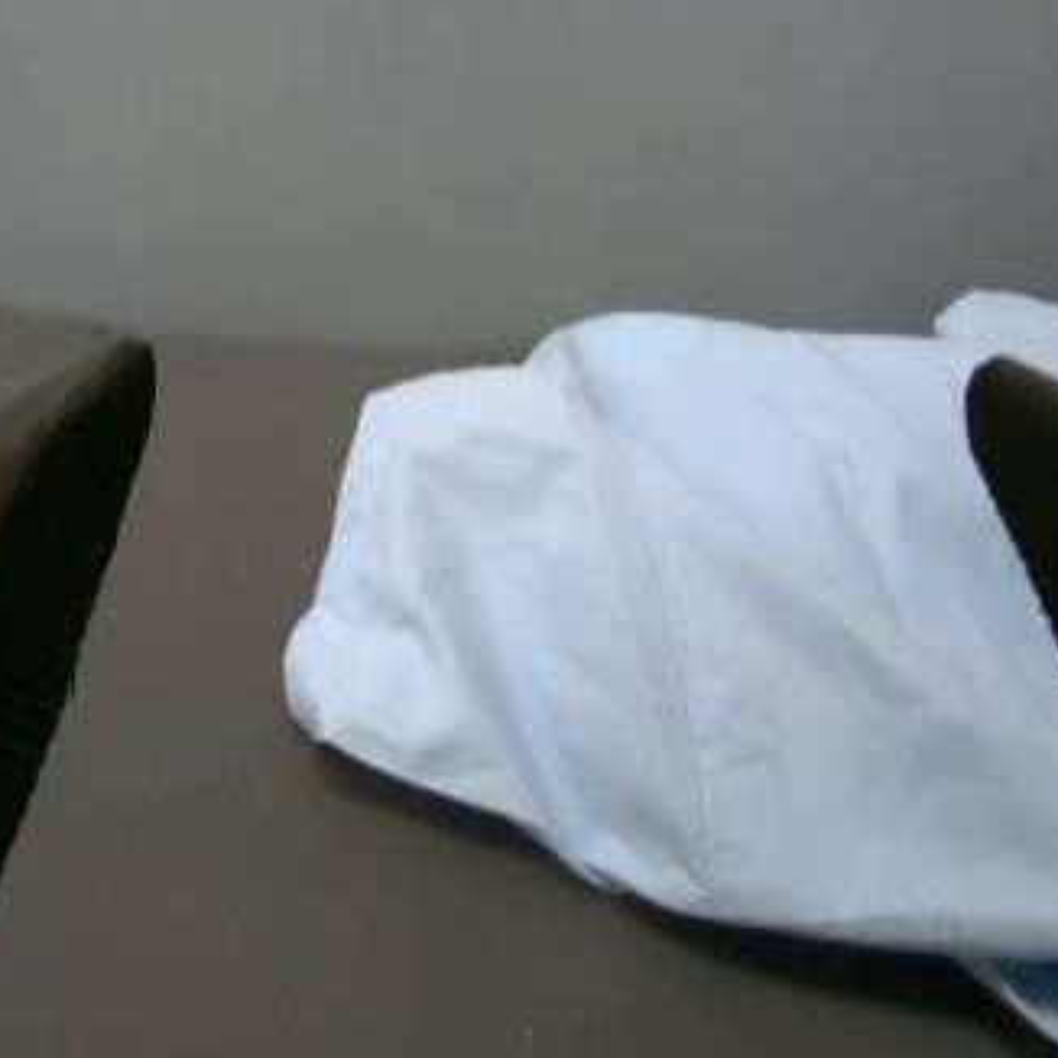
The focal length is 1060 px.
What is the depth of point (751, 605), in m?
0.442
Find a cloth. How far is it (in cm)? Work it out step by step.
Location: (679, 598)
Opposite edges: (854, 940), (951, 305)
Apparent size = √((951 − 854)² + (940 − 305)²) = 642 px
Real size ≈ 28.4 cm
Depth = focal length × real size ÷ apparent size = 1060 × 28.4 ÷ 642 = 46.9 cm
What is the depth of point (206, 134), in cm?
78.3
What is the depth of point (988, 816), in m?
0.384
